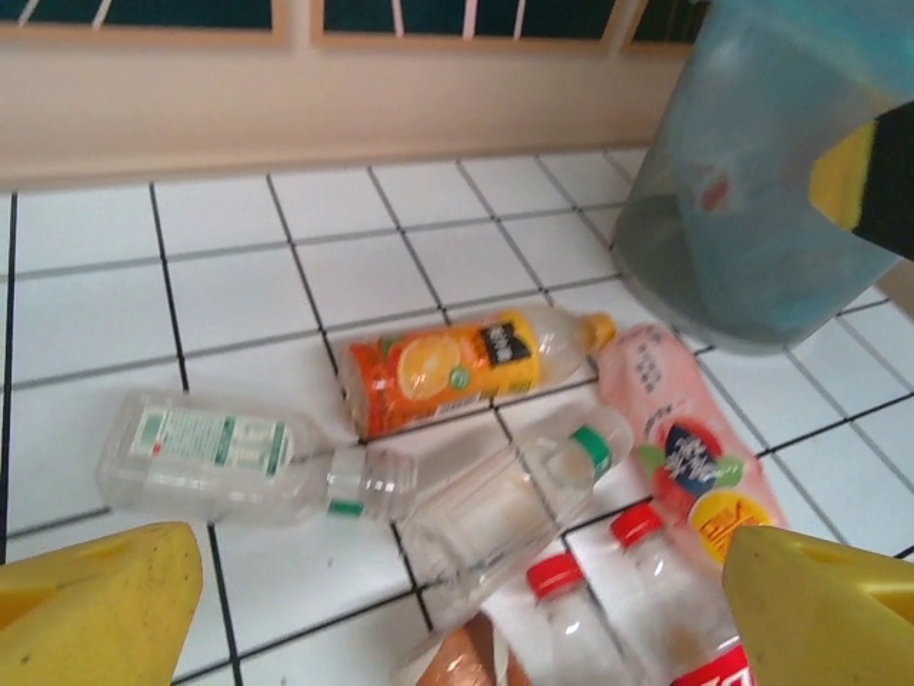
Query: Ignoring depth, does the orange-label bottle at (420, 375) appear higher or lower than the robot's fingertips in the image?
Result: higher
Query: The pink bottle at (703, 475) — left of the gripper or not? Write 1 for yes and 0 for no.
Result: 0
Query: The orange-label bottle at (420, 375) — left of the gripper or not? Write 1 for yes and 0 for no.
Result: 1
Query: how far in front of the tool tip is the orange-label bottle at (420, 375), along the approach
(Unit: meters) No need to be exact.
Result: 0.24
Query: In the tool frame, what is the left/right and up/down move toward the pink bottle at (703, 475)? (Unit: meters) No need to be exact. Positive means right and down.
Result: (0.15, 0.15)
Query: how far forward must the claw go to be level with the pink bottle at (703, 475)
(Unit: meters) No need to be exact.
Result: 0.20
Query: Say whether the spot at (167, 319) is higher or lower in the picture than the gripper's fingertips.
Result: higher
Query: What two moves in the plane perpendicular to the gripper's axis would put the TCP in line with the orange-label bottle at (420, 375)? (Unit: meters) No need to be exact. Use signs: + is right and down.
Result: (-0.02, 0.10)
